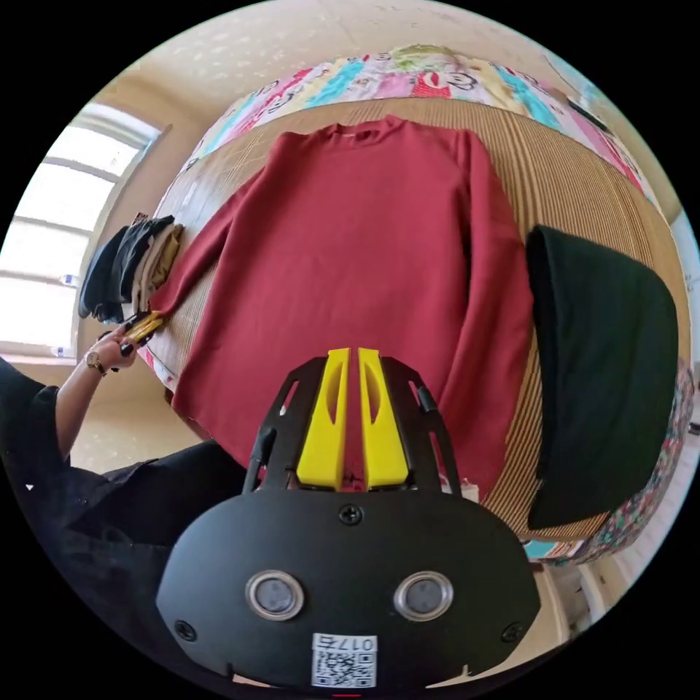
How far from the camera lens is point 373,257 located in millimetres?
195

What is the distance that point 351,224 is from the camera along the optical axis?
201mm

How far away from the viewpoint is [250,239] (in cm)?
24.6
